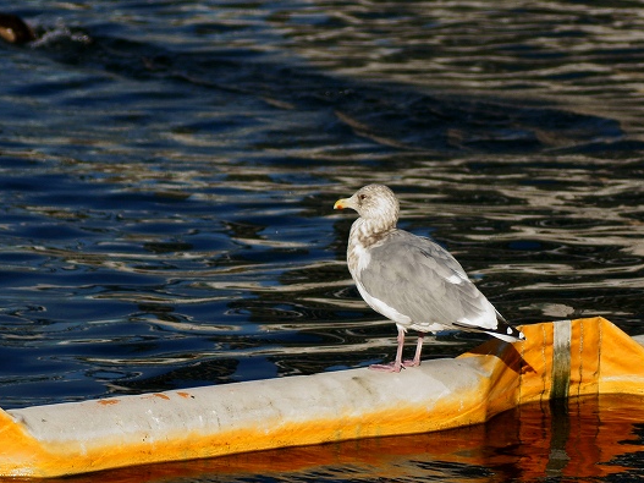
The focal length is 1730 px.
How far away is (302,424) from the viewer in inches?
375

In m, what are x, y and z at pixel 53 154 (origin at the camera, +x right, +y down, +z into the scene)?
(-2.50, -0.81, 16.18)

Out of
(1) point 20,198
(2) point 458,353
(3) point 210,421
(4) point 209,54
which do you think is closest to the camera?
(3) point 210,421

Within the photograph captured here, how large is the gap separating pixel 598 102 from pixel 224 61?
14.3 ft

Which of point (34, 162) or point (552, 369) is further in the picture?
point (34, 162)

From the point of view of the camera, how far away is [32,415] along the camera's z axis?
911 cm

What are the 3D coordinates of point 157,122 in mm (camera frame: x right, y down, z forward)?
(-1655, -1190, 17424)

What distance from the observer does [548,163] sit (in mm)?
15802

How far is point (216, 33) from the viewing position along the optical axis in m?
20.8

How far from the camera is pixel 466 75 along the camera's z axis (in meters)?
18.9

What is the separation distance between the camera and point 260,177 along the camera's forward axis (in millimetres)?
15574

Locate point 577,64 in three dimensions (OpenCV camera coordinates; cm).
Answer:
(289, -201, 1954)

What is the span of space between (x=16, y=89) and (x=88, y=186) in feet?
12.4

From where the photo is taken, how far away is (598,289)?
1231 centimetres

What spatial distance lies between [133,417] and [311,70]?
409 inches

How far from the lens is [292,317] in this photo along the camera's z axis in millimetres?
11967

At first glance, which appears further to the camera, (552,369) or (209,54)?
(209,54)

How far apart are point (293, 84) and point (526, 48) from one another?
3.27 metres

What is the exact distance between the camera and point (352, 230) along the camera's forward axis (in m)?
9.97

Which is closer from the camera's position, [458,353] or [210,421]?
[210,421]

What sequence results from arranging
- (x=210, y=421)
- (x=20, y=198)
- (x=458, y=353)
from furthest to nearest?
(x=20, y=198) > (x=458, y=353) > (x=210, y=421)

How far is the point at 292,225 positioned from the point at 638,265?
2.91 metres

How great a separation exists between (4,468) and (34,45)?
1182cm
